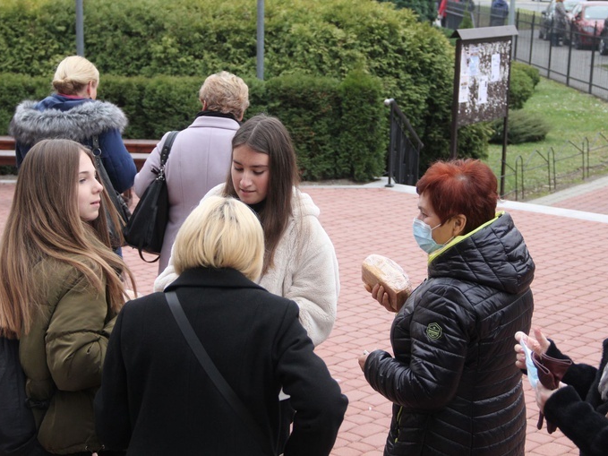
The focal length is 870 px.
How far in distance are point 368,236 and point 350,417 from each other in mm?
4544

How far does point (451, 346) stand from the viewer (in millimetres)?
2879

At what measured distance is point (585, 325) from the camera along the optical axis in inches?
274

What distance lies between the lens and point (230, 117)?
4.80 metres

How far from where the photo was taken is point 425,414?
9.91ft

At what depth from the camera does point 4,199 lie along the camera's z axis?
11.2 metres

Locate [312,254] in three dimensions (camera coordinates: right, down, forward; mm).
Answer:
(31, 105, 3399)

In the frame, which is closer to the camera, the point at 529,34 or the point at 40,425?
the point at 40,425

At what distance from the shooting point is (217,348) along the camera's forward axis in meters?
2.45

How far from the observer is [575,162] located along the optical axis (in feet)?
55.6

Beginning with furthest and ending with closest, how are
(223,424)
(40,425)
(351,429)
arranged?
1. (351,429)
2. (40,425)
3. (223,424)

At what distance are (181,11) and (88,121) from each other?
9.30m

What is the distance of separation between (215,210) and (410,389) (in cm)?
92

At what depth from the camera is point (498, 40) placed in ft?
41.1

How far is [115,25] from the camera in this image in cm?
1377

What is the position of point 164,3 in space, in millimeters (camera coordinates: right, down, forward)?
(-2295, -3692, 14308)

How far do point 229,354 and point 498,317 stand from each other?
39.8 inches

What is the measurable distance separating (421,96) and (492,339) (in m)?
11.3

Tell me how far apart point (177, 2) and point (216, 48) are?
55.7 inches

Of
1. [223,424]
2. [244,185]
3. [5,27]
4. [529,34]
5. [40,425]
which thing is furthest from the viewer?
[529,34]

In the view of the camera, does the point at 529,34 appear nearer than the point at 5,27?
No

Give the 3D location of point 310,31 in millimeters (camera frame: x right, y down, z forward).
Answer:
(98, -3090, 13761)

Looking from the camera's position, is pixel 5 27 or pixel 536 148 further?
pixel 536 148
